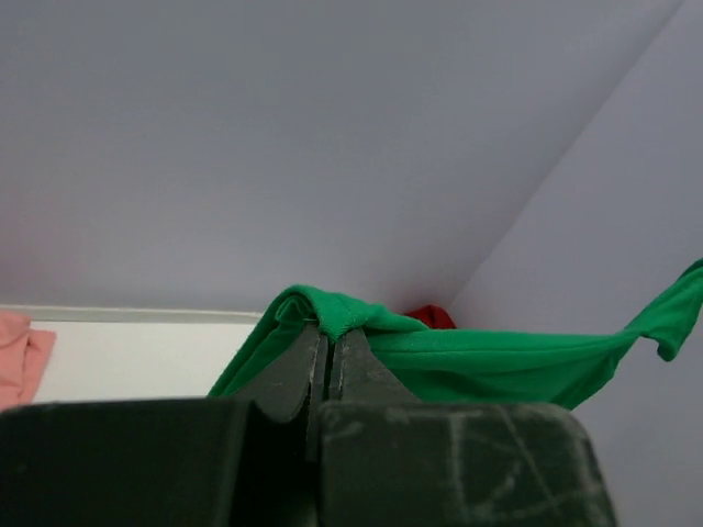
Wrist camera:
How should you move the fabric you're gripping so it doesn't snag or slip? Keep a firm grip and move slowly.
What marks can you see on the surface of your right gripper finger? It has pale, scuff-like streaks across its dark surface.
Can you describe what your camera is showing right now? My dark gripper is holding a piece of green fabric in front of a white surface and plain greyish walls, with a salmon-pink cloth at the left and a bit of red fabric behind the green one.
What distance separates the salmon-pink t-shirt @ (17, 362) from the camera? Tell me briefly. 24.7 in.
